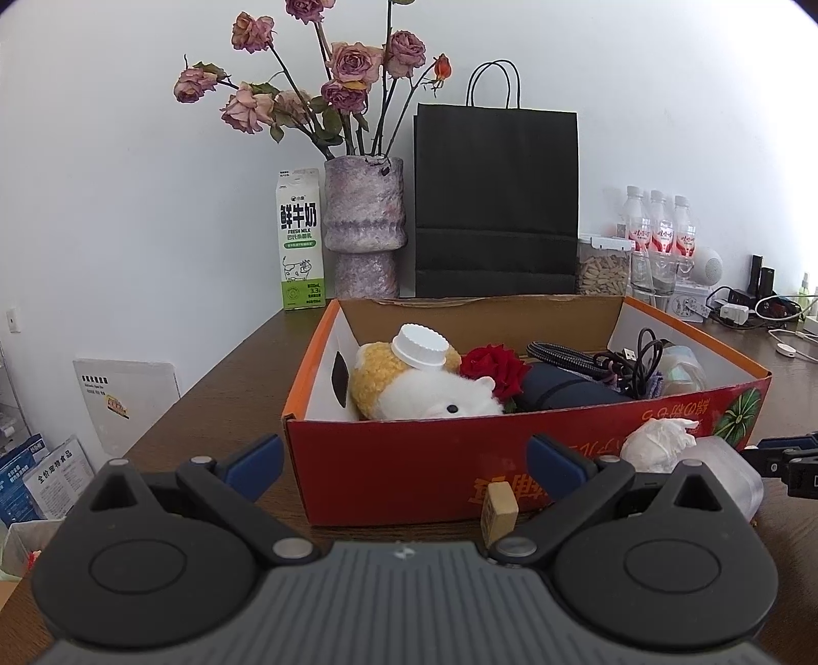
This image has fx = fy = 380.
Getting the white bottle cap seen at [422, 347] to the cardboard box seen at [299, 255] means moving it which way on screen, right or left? left
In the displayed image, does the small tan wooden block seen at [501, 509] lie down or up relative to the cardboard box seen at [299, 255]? down
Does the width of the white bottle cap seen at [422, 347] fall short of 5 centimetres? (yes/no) Yes.
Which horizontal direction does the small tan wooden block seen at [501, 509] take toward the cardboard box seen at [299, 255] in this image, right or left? left
